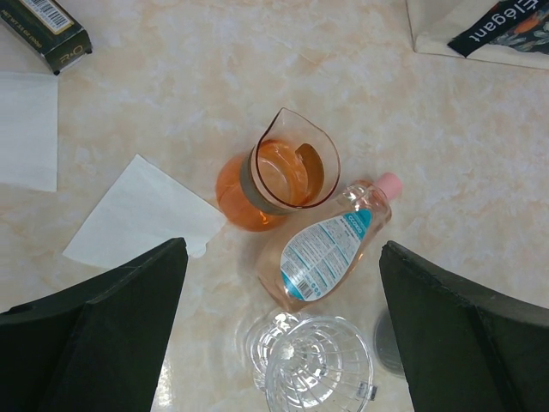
Prompt: pick one, left or right: which side of the small dark box at pixel (40, 21) is the bottle label on in the picture?
A. right B. left
Response: A. right

Prompt: The small dark box at pixel (40, 21) stays where it is. Does the bottle label need to move up or down in the image to get there?
A. up B. down
Response: A. up

